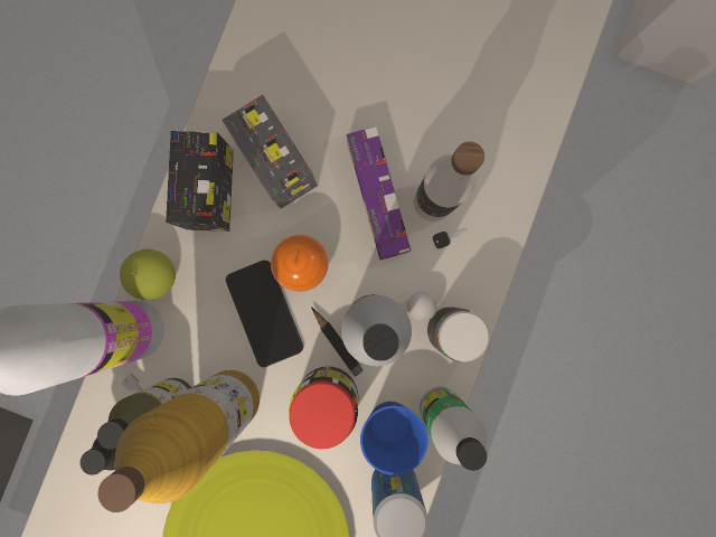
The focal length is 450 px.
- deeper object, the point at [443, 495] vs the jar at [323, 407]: the point at [443, 495]
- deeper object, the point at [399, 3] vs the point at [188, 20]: the point at [188, 20]
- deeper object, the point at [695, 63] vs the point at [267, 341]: the point at [695, 63]
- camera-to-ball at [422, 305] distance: 63.5 cm
